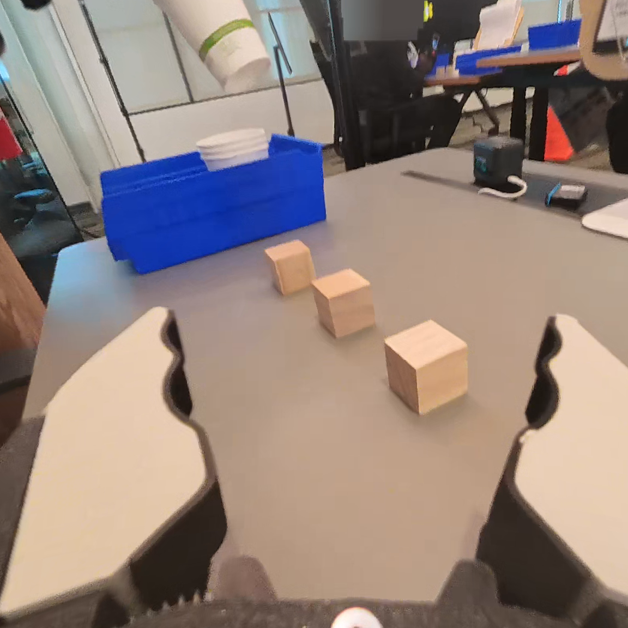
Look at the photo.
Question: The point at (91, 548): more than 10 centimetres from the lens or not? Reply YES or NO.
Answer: NO.

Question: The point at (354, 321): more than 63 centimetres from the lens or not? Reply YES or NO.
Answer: NO.

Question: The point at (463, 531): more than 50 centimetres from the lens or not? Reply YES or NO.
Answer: NO.

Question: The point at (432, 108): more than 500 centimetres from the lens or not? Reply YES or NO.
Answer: NO.

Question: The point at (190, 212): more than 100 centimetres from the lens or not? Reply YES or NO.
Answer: NO.

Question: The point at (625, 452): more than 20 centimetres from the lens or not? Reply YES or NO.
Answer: NO.

